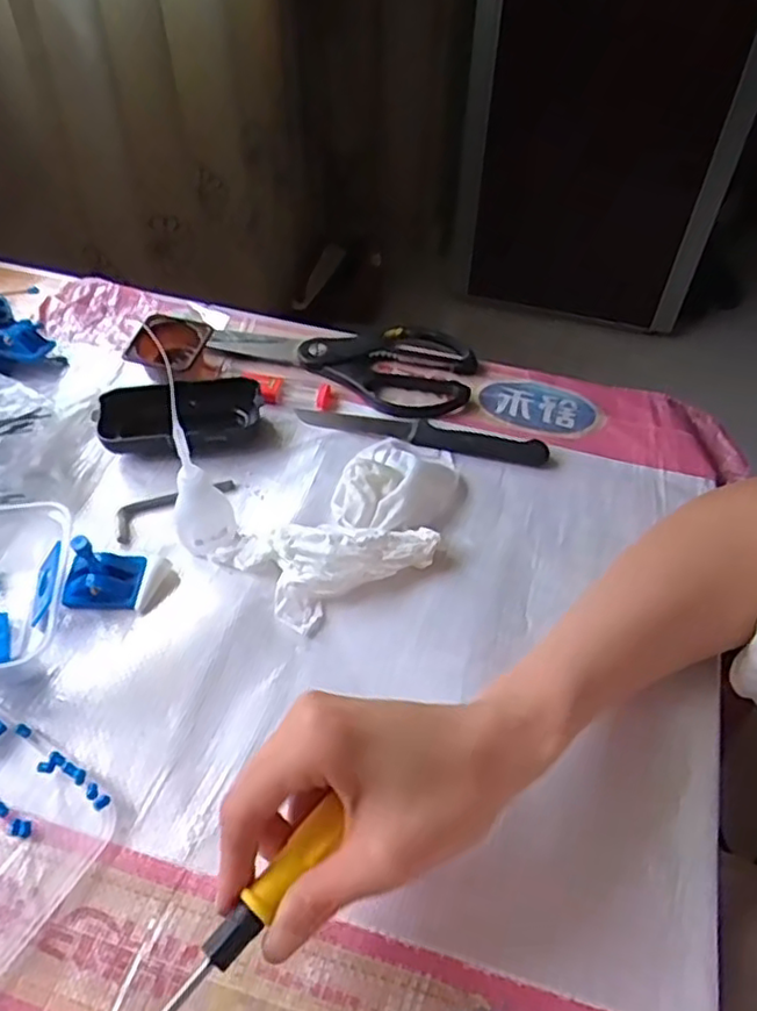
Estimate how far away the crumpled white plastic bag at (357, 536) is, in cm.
44.6
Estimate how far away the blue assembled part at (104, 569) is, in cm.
41.4
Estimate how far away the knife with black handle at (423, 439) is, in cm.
52.0
